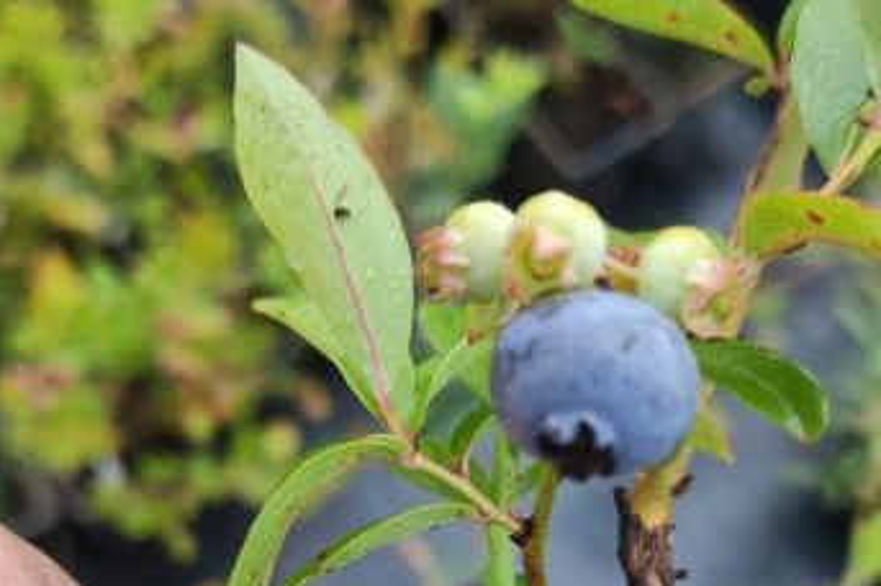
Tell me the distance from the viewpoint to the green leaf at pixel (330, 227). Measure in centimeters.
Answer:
20.5 centimeters
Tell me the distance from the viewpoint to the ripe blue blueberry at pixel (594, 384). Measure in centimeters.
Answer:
17.9 centimeters
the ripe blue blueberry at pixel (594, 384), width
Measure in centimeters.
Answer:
1.6 centimeters
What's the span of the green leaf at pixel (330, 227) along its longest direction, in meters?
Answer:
0.034 meters
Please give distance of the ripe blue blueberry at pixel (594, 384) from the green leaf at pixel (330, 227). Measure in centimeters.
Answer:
3.7 centimeters
